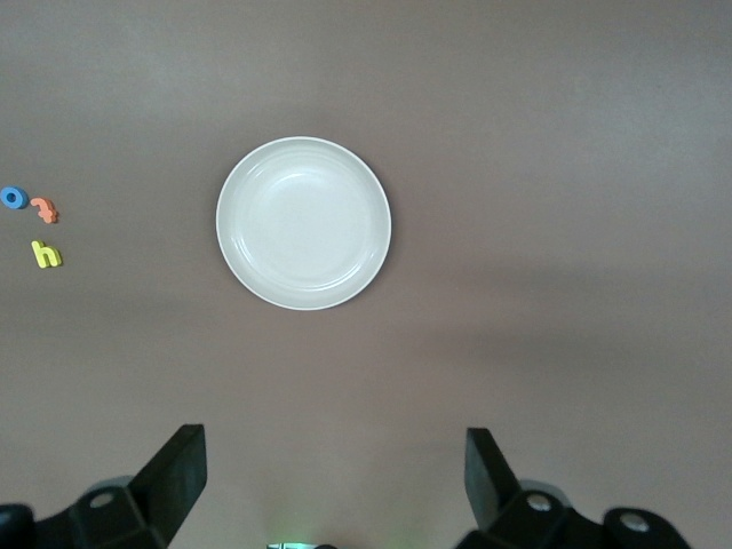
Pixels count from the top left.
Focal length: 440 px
Locate the beige plate and estimate the distance from the camera (m).
<303, 223>, 0.52 m
